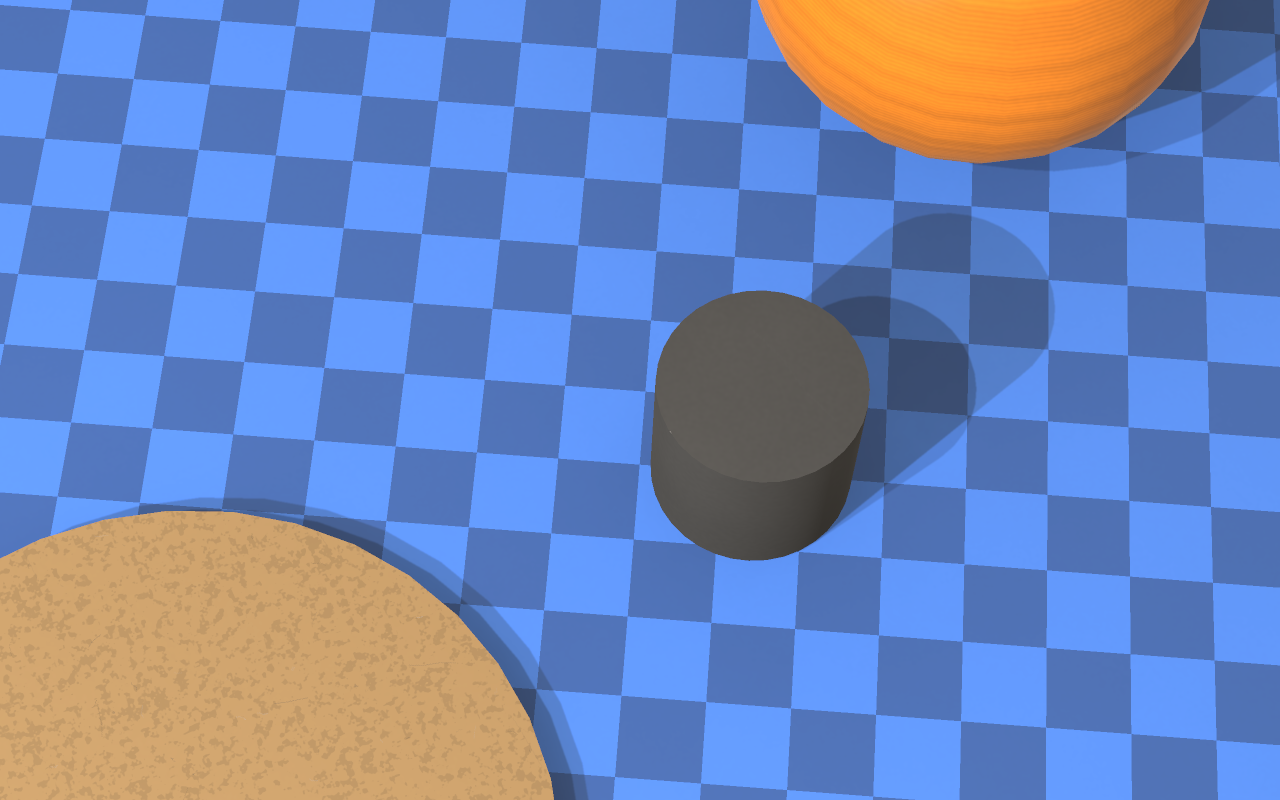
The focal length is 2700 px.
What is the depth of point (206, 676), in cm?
35.2
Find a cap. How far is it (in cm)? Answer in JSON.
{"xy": [757, 424], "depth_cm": 34.5}
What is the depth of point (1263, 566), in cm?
36.6
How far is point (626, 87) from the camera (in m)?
0.398
